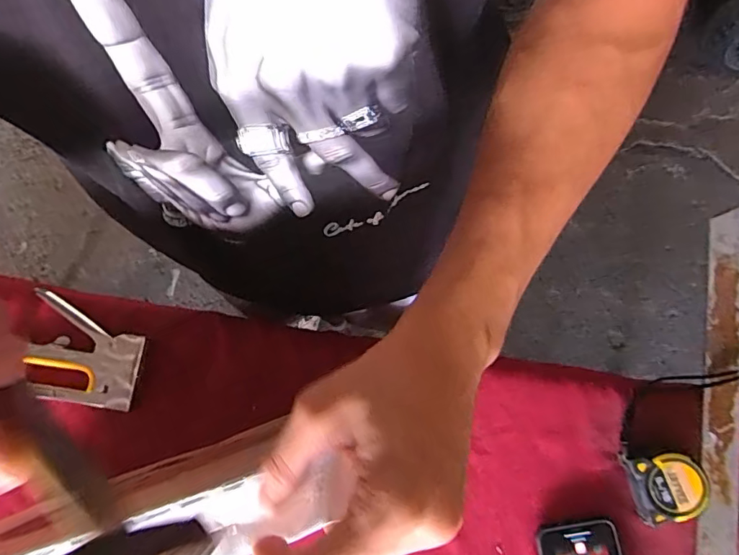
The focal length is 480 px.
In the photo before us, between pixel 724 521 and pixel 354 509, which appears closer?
pixel 354 509

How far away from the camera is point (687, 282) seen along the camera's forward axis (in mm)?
1260

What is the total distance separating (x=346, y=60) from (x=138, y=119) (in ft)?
0.318

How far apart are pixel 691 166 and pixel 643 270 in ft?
1.088

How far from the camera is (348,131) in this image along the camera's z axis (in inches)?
9.28

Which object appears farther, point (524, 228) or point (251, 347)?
point (251, 347)

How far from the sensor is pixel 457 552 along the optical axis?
0.502 m

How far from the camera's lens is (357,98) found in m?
0.215

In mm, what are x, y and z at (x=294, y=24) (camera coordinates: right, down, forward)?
(-29, -97, 185)

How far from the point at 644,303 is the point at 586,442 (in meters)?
0.900

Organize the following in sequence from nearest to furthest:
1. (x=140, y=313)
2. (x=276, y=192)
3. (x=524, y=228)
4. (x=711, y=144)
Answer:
(x=524, y=228) < (x=276, y=192) < (x=140, y=313) < (x=711, y=144)

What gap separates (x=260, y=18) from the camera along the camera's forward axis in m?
0.183

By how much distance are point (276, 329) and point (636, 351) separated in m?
1.069

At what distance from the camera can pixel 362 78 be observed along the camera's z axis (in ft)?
0.669

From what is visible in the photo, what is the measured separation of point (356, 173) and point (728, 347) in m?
0.484

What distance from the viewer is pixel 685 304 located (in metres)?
1.244

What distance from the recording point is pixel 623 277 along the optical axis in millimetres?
1303

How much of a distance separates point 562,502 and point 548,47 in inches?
17.82

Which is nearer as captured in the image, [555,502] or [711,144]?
[555,502]

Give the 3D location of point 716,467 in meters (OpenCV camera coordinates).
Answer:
(0.356, 0.195, 0.497)

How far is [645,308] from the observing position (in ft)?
4.138

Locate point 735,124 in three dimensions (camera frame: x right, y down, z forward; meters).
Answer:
(1.120, -0.469, 1.483)

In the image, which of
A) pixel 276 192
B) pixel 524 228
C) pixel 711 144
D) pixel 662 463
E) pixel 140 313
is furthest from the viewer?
pixel 711 144
